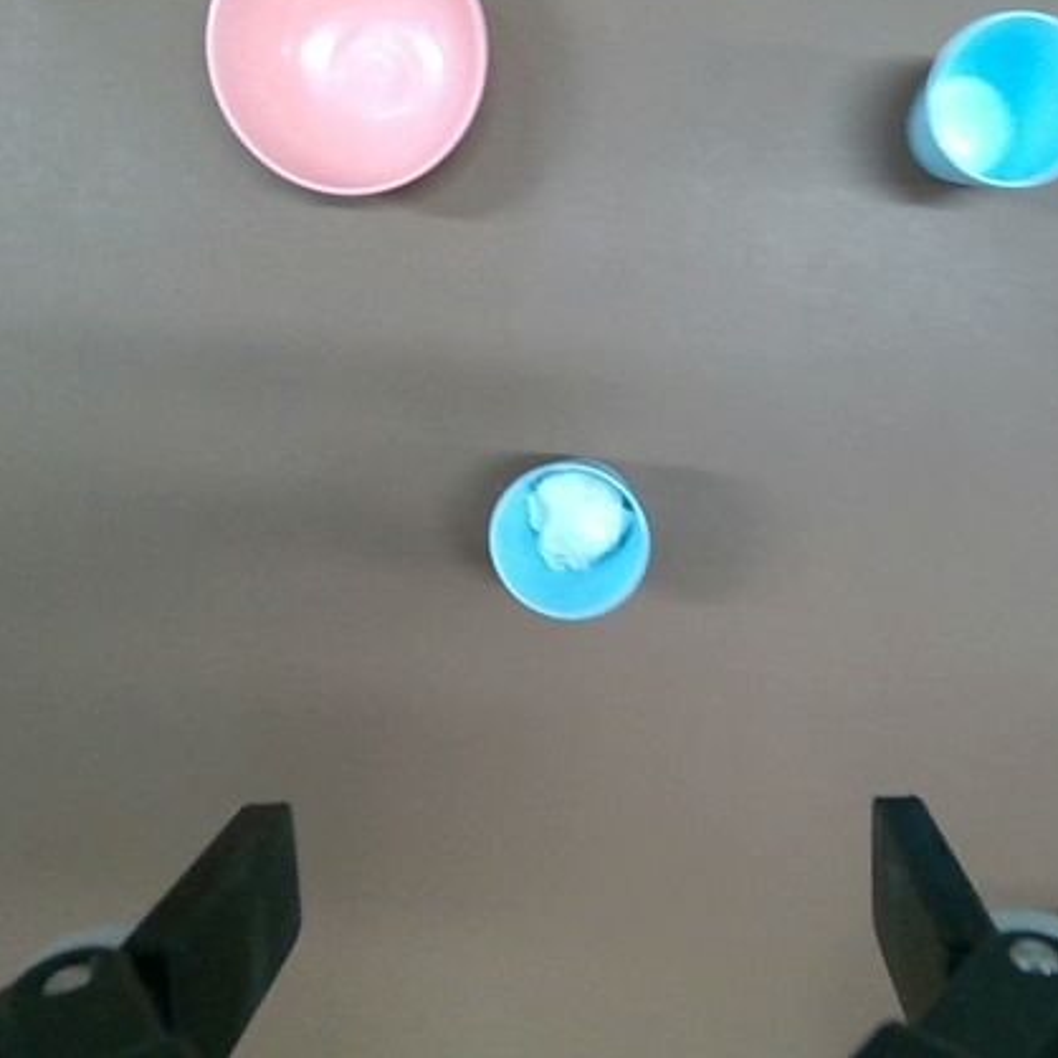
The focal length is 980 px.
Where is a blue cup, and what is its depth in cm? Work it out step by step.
Pixel: (1008, 115)
Opposite edges: (1007, 13), (1007, 186)
Size in the image = 186 - 13 = 173 px
Real size ≈ 8.1 cm
Depth = focal length · real size / size in the image = 980 · 8.1 / 173 = 45.9 cm
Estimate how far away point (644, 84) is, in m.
0.515
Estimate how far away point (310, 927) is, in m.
0.601
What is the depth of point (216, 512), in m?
0.558
